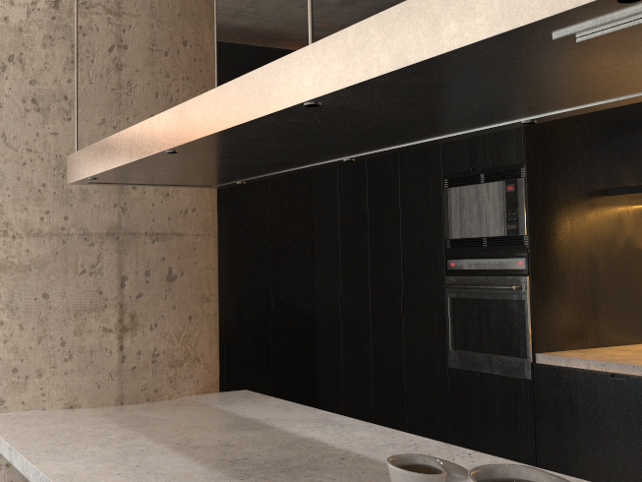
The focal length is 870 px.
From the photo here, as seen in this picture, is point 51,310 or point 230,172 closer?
point 230,172

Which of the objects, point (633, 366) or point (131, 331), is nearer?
point (131, 331)

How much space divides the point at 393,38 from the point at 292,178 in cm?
517

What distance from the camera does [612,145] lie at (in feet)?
16.1

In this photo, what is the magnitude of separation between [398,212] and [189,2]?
252 centimetres

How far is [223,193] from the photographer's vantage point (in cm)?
608

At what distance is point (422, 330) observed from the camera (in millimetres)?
5321

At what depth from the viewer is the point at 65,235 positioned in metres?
3.02

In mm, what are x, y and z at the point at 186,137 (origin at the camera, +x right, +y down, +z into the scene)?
(-292, -225, 1874)

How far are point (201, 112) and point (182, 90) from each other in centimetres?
153

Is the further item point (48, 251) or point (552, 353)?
point (552, 353)

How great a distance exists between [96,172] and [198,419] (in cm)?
86

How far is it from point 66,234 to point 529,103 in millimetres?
1969

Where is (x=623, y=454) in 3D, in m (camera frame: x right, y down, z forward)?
(1.37, 0.97, 4.05)

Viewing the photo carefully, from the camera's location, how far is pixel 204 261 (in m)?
3.39

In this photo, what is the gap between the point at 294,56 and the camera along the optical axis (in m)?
1.46

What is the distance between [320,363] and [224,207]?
1335mm

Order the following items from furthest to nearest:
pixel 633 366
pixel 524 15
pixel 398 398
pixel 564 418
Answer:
pixel 398 398 > pixel 564 418 > pixel 633 366 > pixel 524 15

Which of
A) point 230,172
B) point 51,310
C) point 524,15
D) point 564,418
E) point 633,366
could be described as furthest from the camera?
point 564,418

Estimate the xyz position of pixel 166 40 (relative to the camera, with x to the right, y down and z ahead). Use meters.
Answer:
(-0.58, -0.75, 3.22)

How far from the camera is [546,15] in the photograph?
3.16 ft

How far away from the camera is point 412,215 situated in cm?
539

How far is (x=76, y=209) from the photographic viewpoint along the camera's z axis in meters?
3.03
